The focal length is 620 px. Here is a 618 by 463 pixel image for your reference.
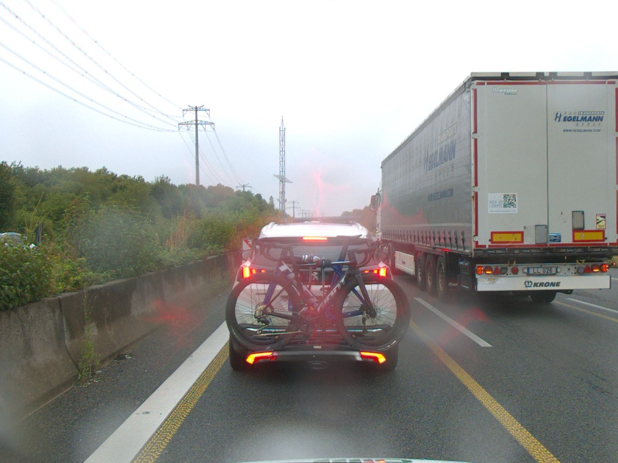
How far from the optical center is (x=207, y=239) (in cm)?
1726

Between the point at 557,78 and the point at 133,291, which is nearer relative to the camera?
the point at 133,291

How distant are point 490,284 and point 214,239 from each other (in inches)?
366

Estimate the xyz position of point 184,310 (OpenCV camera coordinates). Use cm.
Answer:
(-213, 128, 1076)

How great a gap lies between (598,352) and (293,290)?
4.40 m

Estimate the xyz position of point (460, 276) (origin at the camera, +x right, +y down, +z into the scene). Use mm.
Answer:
(3061, 877, 12525)

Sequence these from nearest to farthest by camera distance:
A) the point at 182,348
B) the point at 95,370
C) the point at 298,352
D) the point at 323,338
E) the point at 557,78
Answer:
the point at 298,352 < the point at 323,338 < the point at 95,370 < the point at 182,348 < the point at 557,78

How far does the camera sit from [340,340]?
554cm

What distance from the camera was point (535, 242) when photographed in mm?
10103

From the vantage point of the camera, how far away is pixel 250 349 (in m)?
5.59

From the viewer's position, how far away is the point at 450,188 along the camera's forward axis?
486 inches

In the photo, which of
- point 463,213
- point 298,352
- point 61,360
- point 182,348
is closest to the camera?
point 298,352

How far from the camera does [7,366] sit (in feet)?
16.7

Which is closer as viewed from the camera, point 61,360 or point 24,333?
point 24,333

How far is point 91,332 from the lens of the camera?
6580mm

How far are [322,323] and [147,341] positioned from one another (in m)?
3.91

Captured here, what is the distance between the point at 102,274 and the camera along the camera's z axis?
335 inches

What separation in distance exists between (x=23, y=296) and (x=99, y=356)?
1.37 metres

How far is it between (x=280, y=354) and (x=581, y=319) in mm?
7121

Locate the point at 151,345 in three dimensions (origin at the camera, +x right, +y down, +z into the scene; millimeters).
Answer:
(-2086, 1453, 8377)

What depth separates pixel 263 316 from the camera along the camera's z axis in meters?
5.50

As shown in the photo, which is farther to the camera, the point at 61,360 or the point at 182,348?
the point at 182,348

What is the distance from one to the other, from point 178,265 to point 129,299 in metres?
3.19
